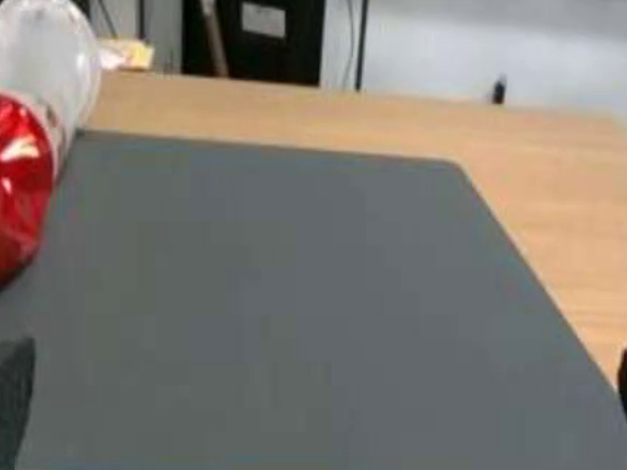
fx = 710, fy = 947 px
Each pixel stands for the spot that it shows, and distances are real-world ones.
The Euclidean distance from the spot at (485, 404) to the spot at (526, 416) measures 0.7 inches.
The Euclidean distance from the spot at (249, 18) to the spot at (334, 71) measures 14.6 inches.
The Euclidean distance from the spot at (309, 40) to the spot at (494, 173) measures 87.8 inches.
